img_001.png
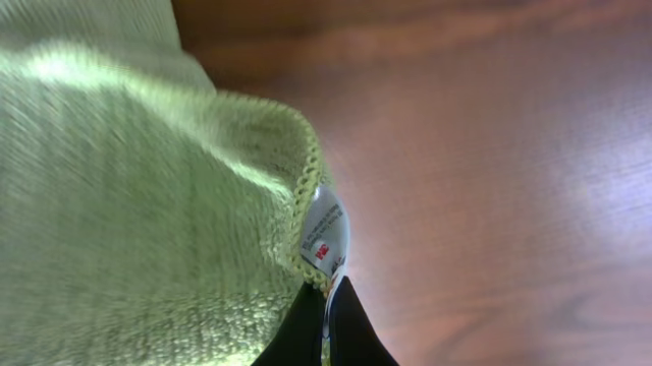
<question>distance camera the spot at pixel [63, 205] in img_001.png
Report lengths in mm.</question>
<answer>161 mm or so.</answer>
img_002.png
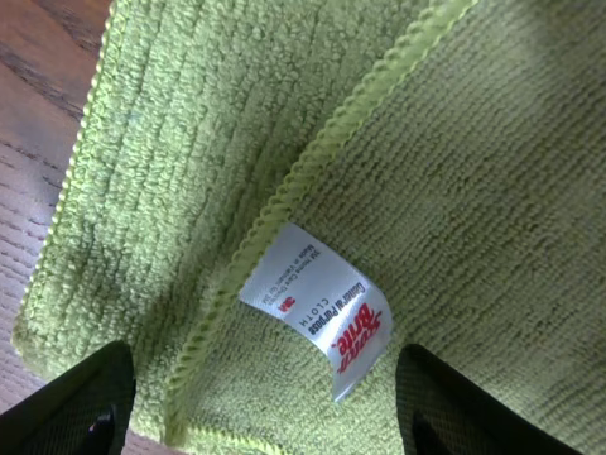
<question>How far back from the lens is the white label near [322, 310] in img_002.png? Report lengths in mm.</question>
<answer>Around 91 mm.</answer>
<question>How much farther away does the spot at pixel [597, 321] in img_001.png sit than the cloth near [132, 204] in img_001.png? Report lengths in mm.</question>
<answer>78 mm, approximately.</answer>
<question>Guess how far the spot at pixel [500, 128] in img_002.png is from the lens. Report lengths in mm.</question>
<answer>Depth: 86 mm.</answer>
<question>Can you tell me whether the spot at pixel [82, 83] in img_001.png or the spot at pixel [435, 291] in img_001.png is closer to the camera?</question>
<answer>The spot at pixel [82, 83] in img_001.png is closer to the camera.</answer>
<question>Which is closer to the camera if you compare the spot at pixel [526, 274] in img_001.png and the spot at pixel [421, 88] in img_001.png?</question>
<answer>It's the spot at pixel [421, 88] in img_001.png.</answer>
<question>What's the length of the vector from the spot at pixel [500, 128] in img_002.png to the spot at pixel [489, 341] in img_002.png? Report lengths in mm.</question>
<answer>About 50 mm.</answer>
